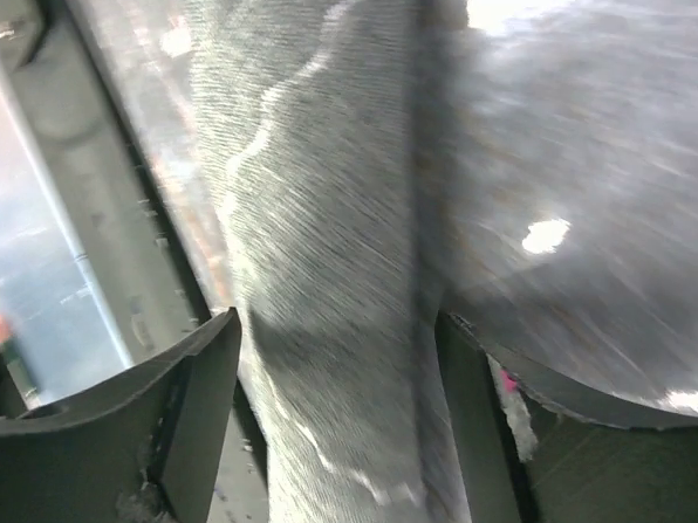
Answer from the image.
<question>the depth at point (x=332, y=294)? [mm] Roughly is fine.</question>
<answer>122</answer>
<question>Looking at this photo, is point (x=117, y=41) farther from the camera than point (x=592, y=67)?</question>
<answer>yes</answer>
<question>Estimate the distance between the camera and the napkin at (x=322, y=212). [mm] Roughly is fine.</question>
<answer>114</answer>
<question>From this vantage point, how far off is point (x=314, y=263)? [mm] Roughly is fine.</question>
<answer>119</answer>
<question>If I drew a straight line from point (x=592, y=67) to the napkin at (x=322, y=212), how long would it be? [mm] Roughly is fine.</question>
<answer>71</answer>
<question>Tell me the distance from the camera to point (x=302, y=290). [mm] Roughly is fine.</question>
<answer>122</answer>
